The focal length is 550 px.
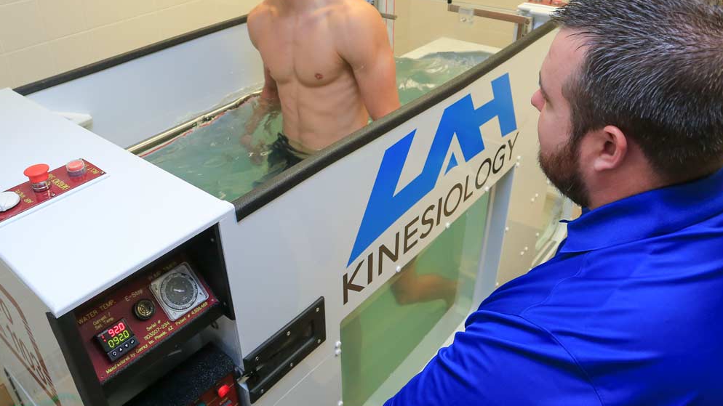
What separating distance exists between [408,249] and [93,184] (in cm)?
87

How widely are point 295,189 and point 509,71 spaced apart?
97 centimetres

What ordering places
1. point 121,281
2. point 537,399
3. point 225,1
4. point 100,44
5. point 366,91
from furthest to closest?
1. point 225,1
2. point 100,44
3. point 366,91
4. point 121,281
5. point 537,399

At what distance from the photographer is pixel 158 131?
1903 mm

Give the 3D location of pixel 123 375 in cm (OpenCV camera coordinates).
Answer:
(-38, 27, 86)

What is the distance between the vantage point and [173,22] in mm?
2366

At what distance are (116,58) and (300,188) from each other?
3.06ft

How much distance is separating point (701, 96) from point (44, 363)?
110cm

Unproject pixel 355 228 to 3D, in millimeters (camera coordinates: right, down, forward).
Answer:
(-17, 57, 1271)

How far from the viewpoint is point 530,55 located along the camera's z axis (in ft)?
6.01

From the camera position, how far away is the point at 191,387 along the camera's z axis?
3.42 ft

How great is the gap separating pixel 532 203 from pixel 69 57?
1.93 m

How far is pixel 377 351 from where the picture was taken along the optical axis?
177 centimetres

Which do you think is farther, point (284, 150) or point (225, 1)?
point (225, 1)

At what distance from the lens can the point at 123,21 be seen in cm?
217

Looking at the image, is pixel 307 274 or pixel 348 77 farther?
pixel 348 77

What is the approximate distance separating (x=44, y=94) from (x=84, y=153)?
0.52 meters

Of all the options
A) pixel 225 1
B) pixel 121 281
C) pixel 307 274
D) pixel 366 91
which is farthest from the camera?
pixel 225 1

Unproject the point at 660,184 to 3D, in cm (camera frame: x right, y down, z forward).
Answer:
(41, -3, 80)

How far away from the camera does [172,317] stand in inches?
36.5

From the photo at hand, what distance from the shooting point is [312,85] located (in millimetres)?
1839

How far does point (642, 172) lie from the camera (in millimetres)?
808

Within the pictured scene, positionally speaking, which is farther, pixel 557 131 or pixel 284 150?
pixel 284 150
